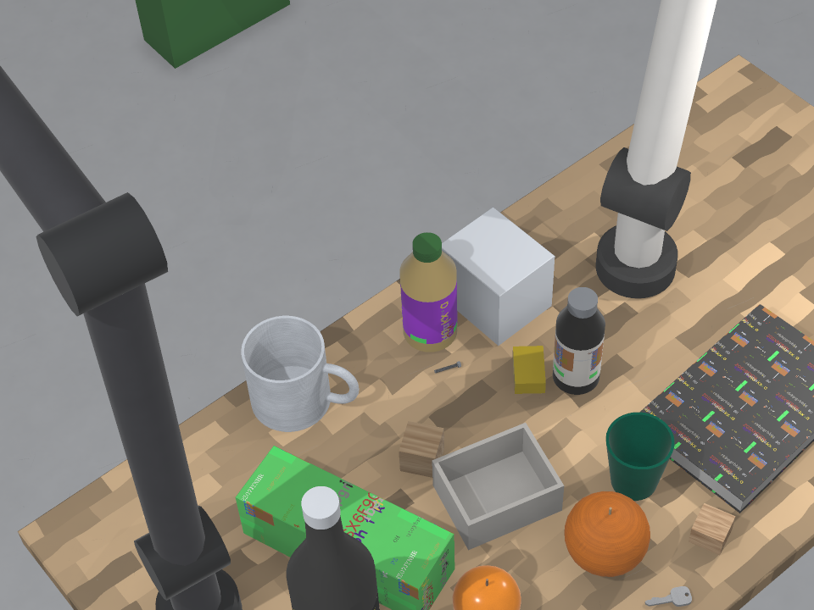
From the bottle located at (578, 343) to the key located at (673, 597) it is 27 cm.
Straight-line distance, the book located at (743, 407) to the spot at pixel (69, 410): 135 cm.
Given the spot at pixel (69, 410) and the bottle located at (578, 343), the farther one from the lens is the spot at pixel (69, 410).
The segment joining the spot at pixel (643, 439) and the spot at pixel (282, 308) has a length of 124 cm.
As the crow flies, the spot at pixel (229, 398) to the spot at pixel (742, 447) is 54 cm.
